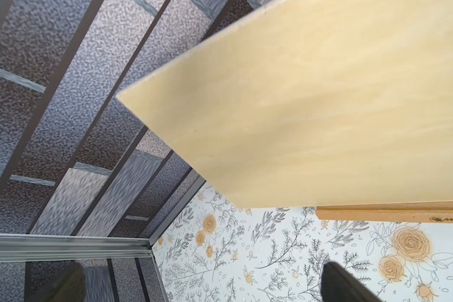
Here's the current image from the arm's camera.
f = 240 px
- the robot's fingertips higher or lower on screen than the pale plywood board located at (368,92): lower
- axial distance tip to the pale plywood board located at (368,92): 10.5 centimeters
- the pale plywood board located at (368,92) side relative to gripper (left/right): right
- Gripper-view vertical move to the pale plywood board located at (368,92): up
